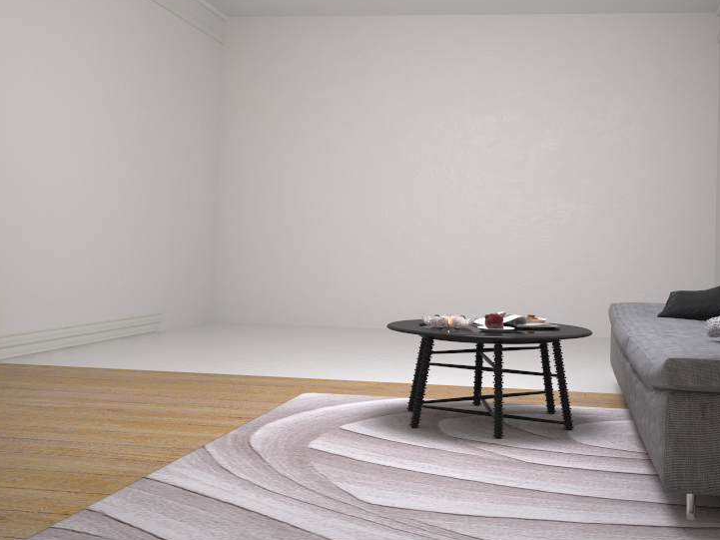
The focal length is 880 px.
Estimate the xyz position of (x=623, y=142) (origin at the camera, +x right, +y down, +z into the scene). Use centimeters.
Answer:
(259, -126, 848)

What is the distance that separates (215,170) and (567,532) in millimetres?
7416

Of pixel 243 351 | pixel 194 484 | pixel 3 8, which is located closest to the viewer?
pixel 194 484

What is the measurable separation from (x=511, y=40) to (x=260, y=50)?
8.65ft

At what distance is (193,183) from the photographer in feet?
29.0

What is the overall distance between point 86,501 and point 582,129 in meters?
6.86

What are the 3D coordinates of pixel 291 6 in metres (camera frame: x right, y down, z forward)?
(-0.69, -2.64, 8.85)

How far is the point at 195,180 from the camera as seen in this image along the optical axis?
29.1 ft

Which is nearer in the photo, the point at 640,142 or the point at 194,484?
the point at 194,484

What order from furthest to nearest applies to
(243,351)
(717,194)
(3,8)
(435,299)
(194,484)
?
(435,299) → (717,194) → (243,351) → (3,8) → (194,484)

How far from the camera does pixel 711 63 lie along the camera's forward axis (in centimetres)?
828

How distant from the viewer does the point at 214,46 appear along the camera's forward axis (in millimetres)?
9183

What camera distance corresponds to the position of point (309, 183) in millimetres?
9214

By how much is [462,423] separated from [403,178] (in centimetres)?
525

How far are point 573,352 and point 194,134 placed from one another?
4.25 metres

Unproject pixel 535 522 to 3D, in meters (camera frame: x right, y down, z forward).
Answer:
(0.51, 0.72, 2.54)

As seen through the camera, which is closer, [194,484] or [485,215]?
[194,484]

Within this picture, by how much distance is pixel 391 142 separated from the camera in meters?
9.01

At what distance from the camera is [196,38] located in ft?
28.7

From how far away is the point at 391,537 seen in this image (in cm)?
241

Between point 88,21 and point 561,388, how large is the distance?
15.9 feet

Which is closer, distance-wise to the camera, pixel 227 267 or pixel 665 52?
pixel 665 52

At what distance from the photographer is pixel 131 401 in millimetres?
4510
